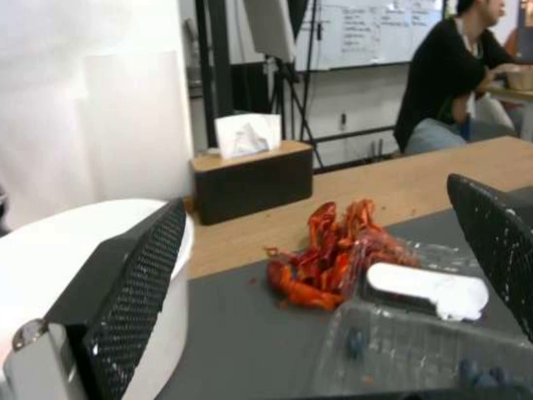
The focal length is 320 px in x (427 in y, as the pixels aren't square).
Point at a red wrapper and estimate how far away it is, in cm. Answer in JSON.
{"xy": [329, 258], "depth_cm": 41.0}
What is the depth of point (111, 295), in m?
0.076
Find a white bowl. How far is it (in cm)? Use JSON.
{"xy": [35, 271], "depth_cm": 34.7}
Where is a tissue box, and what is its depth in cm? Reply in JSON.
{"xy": [251, 180], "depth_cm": 56.3}
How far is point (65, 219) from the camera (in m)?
0.372
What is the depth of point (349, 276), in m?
0.369
